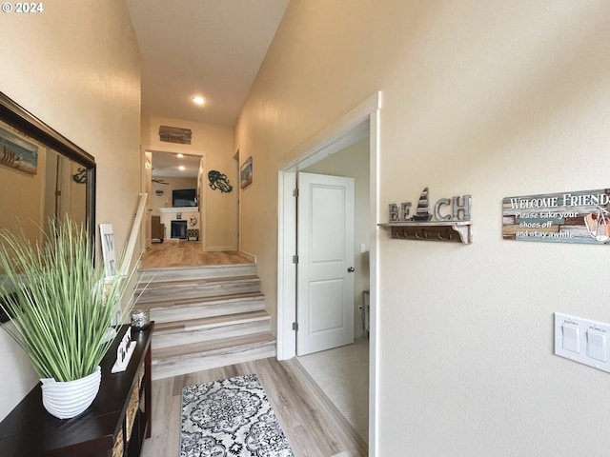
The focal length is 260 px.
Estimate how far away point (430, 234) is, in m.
1.039
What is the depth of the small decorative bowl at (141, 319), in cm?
185.6
